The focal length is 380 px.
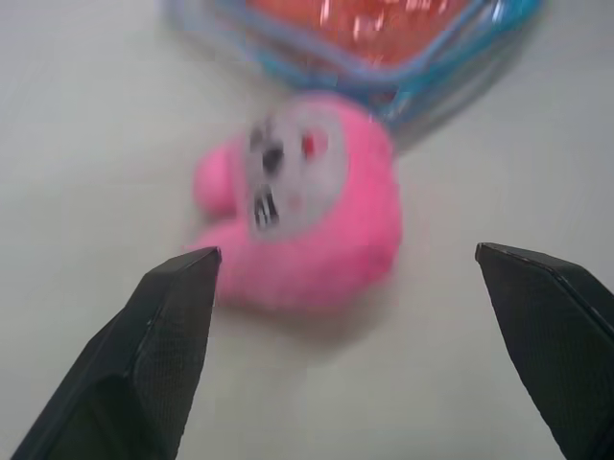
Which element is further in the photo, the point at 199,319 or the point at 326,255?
the point at 326,255

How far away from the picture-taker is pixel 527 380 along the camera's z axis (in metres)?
0.08

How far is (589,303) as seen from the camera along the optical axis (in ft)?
0.21

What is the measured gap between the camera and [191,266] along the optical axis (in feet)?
0.27

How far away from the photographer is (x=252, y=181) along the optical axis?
0.17m

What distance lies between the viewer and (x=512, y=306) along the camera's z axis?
0.283 ft

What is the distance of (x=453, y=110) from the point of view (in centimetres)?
22.7

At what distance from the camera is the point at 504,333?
0.09 metres

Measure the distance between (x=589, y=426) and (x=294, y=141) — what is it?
131 millimetres

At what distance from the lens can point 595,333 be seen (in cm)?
6.2

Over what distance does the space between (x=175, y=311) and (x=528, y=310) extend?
72mm

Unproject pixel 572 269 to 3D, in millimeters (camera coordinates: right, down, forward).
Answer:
(52, 7, 73)

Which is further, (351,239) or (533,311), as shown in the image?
(351,239)

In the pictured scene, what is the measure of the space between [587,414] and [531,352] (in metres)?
0.02

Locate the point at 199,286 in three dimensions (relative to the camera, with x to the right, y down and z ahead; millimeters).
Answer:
(-25, 13, 86)

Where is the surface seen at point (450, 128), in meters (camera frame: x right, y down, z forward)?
(0.085, -0.061, 0.223)

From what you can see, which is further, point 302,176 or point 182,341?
point 302,176

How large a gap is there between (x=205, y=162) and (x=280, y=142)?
56 millimetres

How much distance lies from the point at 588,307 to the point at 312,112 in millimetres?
127

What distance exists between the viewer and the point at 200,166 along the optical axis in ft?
0.66

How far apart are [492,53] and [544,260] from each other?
0.21 m
